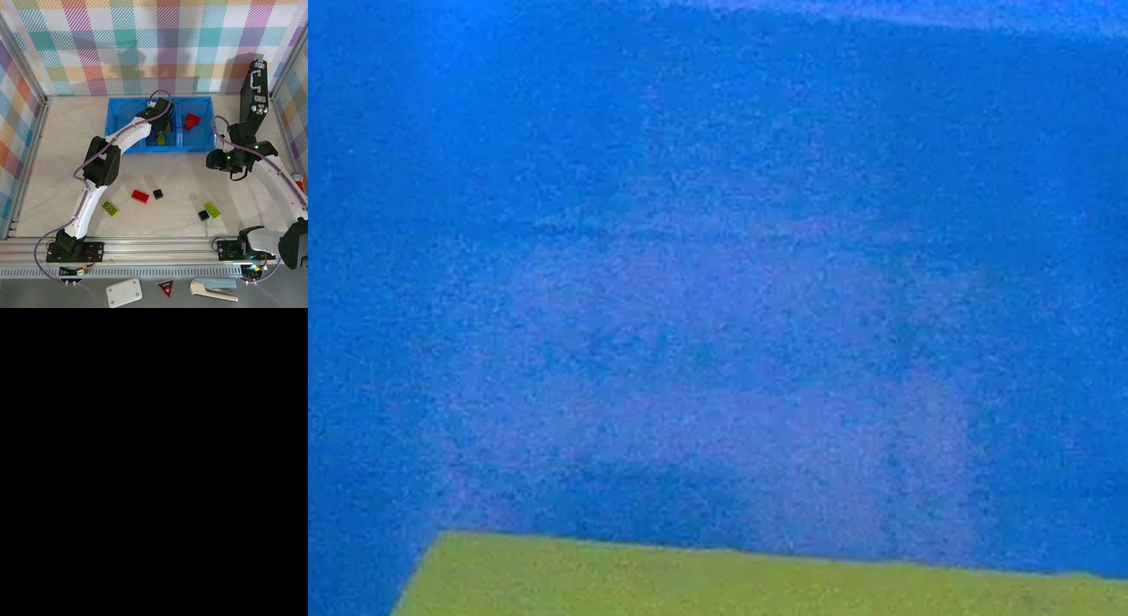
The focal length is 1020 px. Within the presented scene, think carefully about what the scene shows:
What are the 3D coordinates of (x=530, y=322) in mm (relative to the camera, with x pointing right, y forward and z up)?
(-24, 132, -2)

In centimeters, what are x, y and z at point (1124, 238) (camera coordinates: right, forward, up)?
(5.8, 14.1, 1.0)

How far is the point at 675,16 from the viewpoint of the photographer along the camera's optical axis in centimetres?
14.3

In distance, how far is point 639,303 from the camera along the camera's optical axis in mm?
134

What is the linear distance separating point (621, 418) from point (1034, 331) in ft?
0.188

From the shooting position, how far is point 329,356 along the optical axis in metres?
0.128

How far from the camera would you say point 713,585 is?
0.077 metres

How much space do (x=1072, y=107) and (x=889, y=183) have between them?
3.0 centimetres

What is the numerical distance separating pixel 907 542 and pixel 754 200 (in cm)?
5.0

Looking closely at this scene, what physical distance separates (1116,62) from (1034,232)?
30 mm

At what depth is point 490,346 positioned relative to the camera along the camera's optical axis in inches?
5.13

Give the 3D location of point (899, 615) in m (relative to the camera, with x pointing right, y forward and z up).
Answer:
(0.014, 0.074, -0.023)

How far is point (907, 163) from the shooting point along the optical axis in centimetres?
14.1

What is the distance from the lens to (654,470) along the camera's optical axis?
12.9 centimetres

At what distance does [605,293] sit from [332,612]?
0.167ft

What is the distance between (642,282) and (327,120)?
45 millimetres

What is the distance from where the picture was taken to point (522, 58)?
0.139 metres

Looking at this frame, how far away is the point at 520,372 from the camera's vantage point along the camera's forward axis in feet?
0.427
